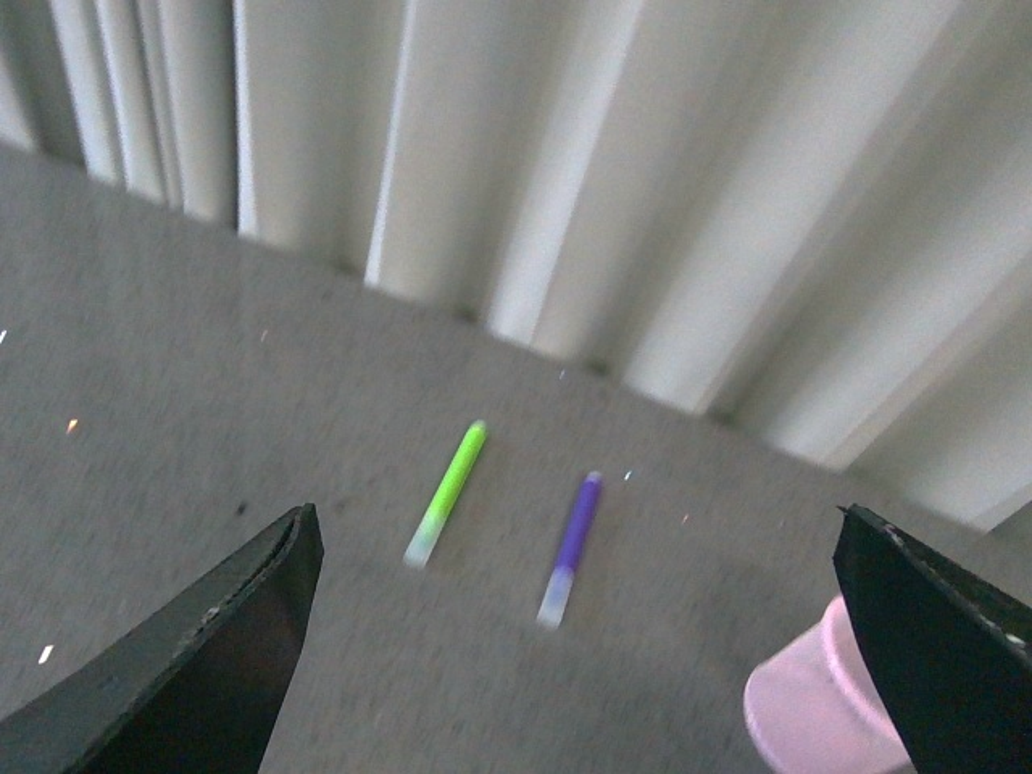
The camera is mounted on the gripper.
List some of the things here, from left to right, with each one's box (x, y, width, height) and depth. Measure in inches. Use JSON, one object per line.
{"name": "white curtain", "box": [0, 0, 1032, 531], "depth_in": 18.9}
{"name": "green marker", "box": [405, 421, 82, 147], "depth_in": 18.4}
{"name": "purple marker", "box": [537, 471, 64, 158], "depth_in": 17.2}

